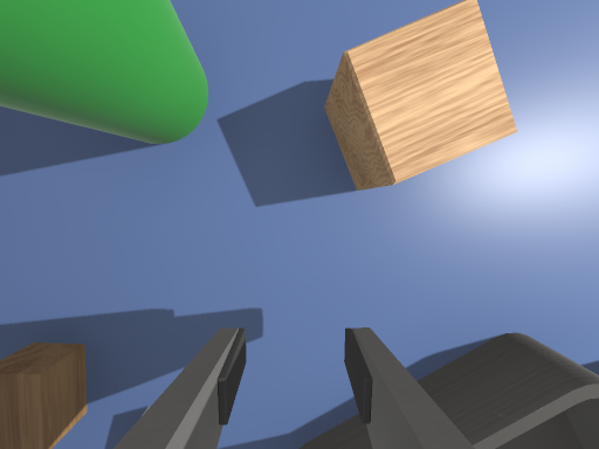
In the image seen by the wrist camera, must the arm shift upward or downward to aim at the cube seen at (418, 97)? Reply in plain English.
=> Up, as the camera sees it.
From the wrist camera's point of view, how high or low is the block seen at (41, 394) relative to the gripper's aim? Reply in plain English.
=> 3.0 cm down.
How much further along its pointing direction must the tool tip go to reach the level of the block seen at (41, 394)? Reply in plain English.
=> Approximately 1.1 cm.
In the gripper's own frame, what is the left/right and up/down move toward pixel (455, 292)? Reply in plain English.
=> Needs 8.7 cm to the right and 0.4 cm up to point at pixel (455, 292).
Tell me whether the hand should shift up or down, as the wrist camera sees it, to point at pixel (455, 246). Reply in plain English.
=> Looks like up.
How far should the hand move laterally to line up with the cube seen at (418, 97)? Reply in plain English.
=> 3.9 cm to the right, roughly.
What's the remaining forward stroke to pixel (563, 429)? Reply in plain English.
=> About 3.4 cm.
